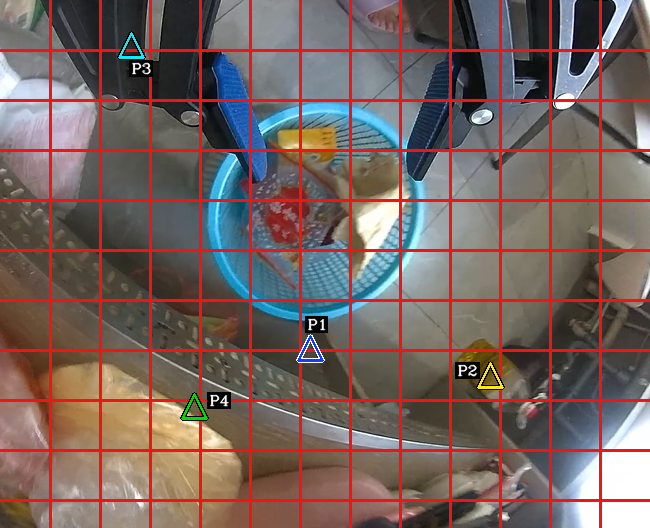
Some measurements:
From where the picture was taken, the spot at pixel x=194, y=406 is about 18.0 cm away.
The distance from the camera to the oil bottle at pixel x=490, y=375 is 84.0 cm.
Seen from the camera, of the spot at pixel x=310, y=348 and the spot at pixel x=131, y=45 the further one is the spot at pixel x=310, y=348.
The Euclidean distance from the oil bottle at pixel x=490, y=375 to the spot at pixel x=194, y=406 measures 97.5 cm.
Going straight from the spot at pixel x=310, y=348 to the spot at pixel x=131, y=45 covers 68.9 cm.
